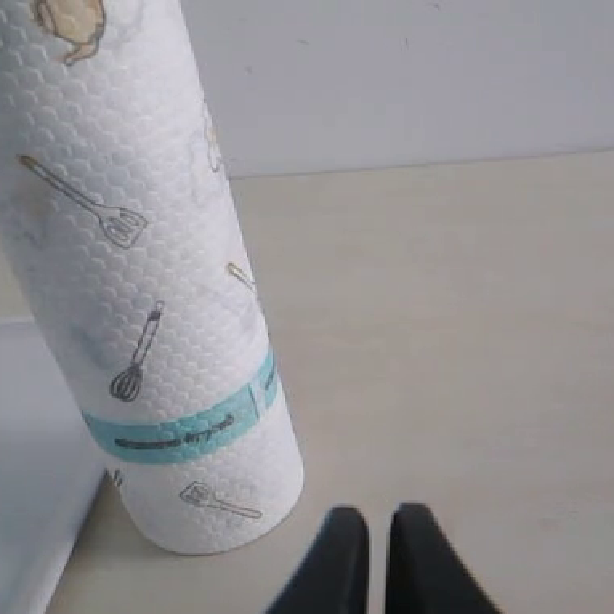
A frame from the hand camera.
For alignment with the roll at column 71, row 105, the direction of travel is left.
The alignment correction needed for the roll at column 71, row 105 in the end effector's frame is 8.7 cm to the left and 5.9 cm up.
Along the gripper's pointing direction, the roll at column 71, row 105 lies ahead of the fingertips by 13.6 cm.
